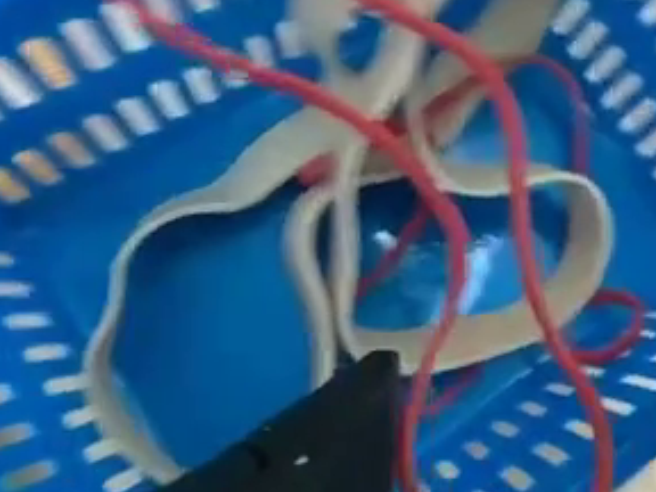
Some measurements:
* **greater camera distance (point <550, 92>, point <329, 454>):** point <550, 92>
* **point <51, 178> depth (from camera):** 16 cm
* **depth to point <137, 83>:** 15 cm
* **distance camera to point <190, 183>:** 17 cm
